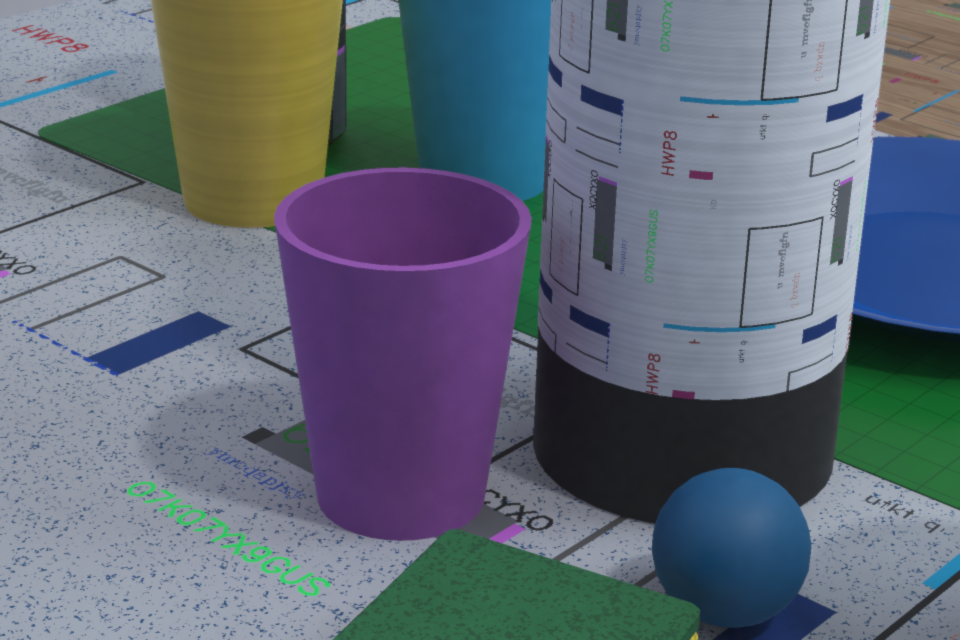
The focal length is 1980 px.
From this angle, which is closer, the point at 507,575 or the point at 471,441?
the point at 507,575

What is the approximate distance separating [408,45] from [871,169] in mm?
180

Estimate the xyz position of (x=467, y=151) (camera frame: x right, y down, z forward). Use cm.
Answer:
(-0.5, -6.2, 72.5)

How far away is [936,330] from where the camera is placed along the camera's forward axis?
1.998ft

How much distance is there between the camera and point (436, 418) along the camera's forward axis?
0.51 meters

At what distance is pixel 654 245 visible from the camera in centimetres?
50.6

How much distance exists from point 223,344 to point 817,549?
0.21 metres

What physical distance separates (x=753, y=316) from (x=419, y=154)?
258 mm

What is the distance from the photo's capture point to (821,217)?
50.9 centimetres

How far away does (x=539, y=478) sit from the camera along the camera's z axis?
0.56 meters

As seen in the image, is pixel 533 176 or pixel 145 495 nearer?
pixel 145 495

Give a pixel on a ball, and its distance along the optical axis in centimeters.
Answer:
[732, 547], 47.7 centimeters

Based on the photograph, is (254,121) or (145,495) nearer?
(145,495)

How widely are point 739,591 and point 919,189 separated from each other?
30.0cm

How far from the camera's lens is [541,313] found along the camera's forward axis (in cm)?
55.3

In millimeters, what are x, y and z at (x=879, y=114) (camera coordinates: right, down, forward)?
(619, -318, 3061)

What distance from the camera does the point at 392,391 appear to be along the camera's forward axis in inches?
19.90

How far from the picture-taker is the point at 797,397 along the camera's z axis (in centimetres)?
53.2
